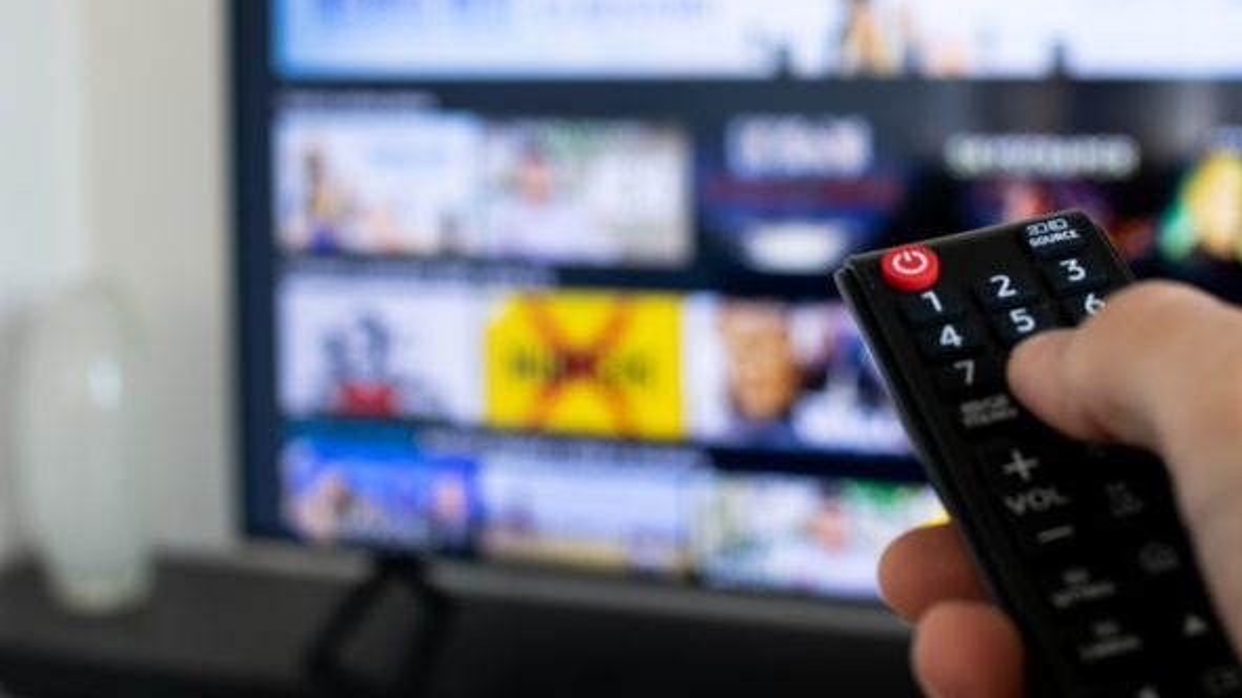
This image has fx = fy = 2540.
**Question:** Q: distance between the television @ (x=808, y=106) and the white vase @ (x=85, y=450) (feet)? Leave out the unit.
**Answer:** 2.3

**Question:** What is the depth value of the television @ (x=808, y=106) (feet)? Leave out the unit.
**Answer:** 6.1

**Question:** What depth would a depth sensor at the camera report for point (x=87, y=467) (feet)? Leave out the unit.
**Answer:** 6.8

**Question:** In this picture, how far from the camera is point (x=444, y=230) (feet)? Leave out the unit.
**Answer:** 6.4

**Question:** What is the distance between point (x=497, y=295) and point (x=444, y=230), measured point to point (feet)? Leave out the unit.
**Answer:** 0.2

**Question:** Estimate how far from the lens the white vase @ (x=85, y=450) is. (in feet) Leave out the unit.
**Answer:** 6.8

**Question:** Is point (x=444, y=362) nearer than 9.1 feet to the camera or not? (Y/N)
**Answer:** Y

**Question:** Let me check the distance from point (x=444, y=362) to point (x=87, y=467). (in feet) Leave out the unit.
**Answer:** 1.1

